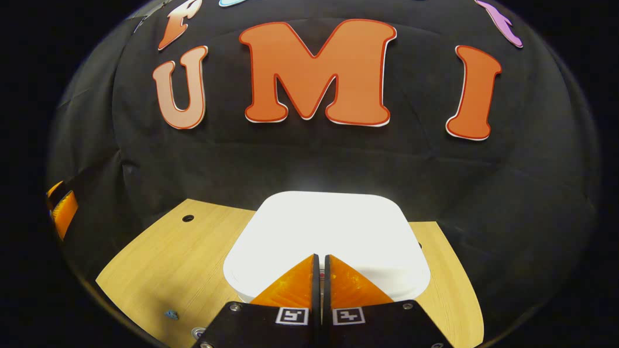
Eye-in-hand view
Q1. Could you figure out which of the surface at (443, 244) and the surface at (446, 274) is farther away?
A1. The surface at (443, 244).

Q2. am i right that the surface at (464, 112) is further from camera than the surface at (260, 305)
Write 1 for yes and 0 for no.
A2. 1

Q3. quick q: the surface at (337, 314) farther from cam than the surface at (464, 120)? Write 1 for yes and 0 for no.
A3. 0

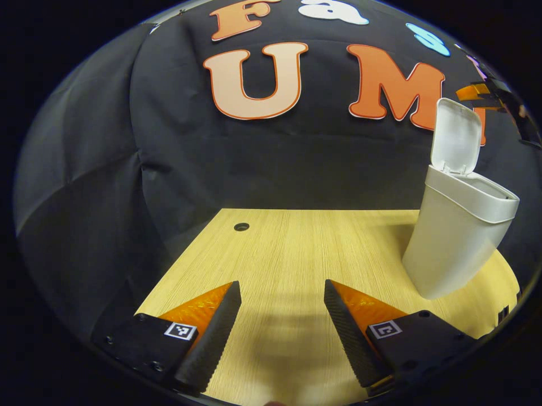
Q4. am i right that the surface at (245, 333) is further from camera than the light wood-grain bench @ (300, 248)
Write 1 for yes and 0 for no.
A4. 0

